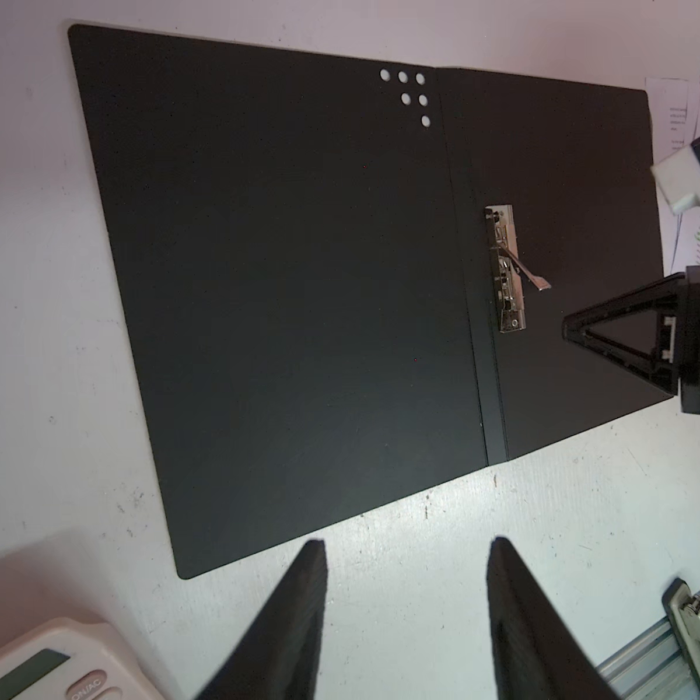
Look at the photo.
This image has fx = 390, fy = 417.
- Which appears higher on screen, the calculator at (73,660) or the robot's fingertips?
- The robot's fingertips are higher in the picture.
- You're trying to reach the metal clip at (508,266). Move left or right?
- That's right.
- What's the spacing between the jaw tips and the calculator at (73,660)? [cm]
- I estimate 22 centimeters.
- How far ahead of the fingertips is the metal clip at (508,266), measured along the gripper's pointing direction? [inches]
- About 11 inches, forward only.
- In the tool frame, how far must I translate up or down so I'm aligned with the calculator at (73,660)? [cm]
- Move 14 centimeters down.
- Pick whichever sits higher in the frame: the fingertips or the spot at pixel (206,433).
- In the frame, the spot at pixel (206,433) appears higher than the fingertips.
